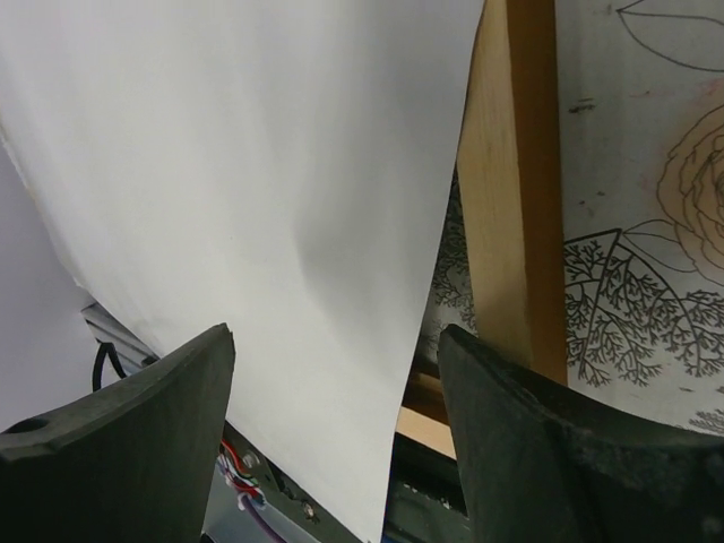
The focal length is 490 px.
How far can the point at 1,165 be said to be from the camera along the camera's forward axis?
1.746ft

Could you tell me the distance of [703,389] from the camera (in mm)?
119

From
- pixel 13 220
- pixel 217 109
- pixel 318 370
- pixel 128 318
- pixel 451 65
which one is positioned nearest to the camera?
pixel 451 65

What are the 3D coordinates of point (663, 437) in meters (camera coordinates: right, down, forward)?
(0.041, 0.022, 0.067)

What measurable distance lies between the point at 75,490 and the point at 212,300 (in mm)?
244

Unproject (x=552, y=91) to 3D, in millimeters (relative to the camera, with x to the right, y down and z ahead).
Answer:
(41, -39, 108)

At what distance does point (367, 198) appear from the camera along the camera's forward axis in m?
0.17

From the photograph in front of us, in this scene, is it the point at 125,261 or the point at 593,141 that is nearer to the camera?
the point at 593,141

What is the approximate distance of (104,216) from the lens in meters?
0.36

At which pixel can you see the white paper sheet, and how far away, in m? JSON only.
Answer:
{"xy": [227, 203], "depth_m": 0.230}

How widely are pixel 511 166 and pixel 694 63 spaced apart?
0.04 m

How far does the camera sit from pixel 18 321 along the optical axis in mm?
562

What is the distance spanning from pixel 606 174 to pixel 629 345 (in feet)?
0.15

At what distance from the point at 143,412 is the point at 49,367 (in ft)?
2.07

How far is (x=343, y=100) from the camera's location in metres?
0.15

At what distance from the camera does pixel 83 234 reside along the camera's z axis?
0.42m

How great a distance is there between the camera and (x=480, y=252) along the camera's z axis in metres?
0.12

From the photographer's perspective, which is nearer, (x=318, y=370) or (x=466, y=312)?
(x=466, y=312)
